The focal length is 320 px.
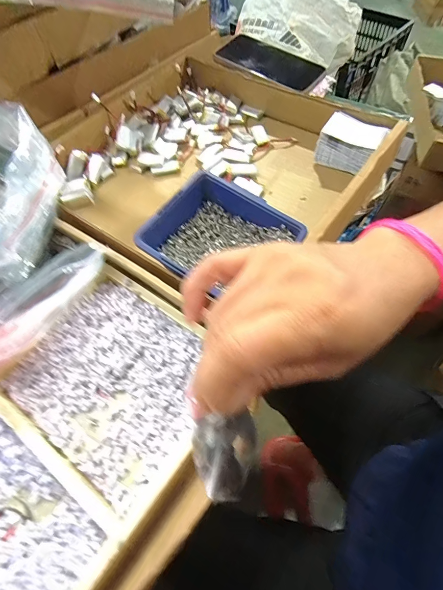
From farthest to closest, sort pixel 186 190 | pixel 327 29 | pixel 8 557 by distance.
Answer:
pixel 327 29
pixel 186 190
pixel 8 557

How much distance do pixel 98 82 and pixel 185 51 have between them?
15.4 centimetres

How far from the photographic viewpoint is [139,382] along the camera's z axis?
296mm

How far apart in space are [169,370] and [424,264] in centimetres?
21.5

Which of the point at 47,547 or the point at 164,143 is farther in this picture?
the point at 164,143

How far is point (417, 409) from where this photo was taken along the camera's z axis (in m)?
0.435

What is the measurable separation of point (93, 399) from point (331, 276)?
25.1cm

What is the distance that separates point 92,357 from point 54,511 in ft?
0.406

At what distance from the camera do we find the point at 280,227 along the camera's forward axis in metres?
0.345

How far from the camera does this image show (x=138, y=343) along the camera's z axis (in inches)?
12.24

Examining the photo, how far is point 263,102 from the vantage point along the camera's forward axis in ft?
1.657

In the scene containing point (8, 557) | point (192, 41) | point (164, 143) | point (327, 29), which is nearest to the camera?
point (8, 557)

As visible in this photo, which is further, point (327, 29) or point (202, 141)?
point (327, 29)

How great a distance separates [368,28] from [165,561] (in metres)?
2.005

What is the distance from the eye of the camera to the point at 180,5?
0.503 m

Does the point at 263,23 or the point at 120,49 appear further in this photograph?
the point at 263,23

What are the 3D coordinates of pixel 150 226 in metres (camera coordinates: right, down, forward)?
(-0.072, -0.070, 0.330)

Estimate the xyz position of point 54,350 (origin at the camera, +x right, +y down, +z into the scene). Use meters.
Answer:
(-0.162, 0.054, 0.315)

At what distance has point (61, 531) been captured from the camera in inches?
9.64

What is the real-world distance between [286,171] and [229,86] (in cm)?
19.6

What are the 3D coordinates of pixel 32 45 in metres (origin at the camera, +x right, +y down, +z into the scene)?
(-0.236, -0.311, 0.403)

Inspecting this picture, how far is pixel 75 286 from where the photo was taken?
308mm

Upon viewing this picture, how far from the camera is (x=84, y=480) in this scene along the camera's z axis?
25.8cm
